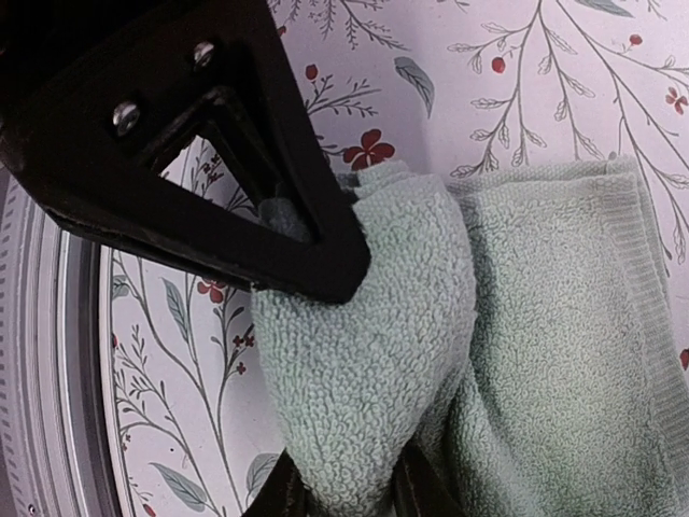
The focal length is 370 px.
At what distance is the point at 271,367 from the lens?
0.08 m

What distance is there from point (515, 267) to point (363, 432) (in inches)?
2.56

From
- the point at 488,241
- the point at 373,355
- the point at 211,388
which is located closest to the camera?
the point at 373,355

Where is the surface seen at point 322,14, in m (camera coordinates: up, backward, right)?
(0.116, -0.150, -0.012)

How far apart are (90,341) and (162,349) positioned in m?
0.07

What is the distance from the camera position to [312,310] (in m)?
0.08

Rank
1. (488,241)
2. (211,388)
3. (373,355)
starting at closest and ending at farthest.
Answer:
(373,355), (488,241), (211,388)

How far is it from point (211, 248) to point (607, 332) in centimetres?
10.9

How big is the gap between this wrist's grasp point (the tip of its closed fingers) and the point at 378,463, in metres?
0.03

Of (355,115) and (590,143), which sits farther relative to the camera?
(355,115)

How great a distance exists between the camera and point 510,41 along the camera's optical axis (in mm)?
121

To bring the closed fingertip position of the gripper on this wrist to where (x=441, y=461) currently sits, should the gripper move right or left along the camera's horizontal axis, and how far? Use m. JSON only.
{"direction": "right", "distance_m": 0.028}

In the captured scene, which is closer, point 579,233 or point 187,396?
point 579,233

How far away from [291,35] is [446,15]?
0.07 meters

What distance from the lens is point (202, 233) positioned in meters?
0.07

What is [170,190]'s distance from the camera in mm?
62

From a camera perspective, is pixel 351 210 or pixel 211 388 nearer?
pixel 351 210

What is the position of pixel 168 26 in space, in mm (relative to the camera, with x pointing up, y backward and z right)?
(46, -58, -36)

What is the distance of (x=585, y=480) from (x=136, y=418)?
181 mm

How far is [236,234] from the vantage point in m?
0.07

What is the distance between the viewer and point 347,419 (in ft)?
0.24

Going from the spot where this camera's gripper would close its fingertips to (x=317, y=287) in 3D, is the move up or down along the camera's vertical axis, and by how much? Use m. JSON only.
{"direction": "up", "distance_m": 0.045}

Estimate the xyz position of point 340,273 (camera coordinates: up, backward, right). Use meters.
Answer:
(-0.004, -0.085, -0.001)

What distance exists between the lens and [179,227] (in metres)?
0.06

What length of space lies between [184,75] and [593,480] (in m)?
0.15

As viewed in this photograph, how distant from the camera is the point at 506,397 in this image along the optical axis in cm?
9.7

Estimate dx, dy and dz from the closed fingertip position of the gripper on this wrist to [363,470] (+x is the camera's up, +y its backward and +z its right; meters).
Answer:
(0.007, 0.025, 0.002)
